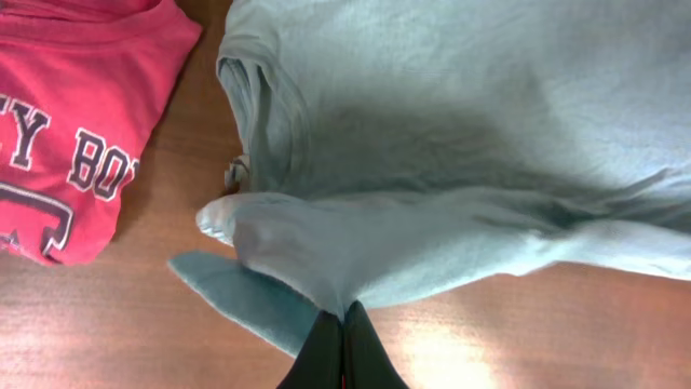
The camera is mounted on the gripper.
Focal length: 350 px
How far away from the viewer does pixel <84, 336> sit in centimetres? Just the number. 31.0
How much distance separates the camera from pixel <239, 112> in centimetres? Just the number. 31.1
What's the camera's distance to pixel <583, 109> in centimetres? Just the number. 39.4
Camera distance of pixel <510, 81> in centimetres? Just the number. 36.7
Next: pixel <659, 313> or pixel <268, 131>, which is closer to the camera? pixel <268, 131>
